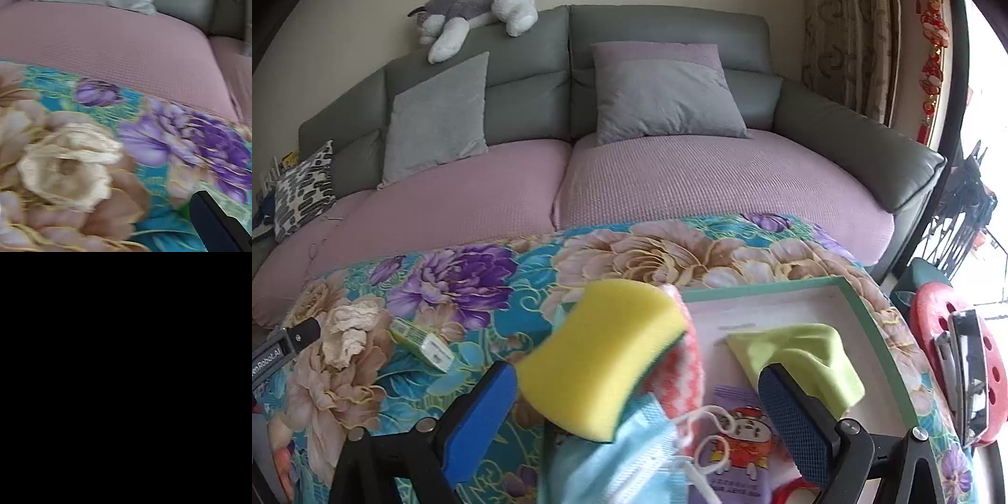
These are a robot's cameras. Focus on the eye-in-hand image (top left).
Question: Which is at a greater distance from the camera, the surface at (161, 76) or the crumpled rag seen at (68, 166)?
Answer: The surface at (161, 76)

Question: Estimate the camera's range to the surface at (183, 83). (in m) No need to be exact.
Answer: 0.43 metres

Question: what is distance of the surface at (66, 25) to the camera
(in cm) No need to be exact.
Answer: 51 centimetres

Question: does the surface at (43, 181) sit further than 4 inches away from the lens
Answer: Yes

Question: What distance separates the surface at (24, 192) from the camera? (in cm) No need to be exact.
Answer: 21 centimetres

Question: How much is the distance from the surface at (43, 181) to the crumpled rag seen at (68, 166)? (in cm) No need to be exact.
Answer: 3 centimetres

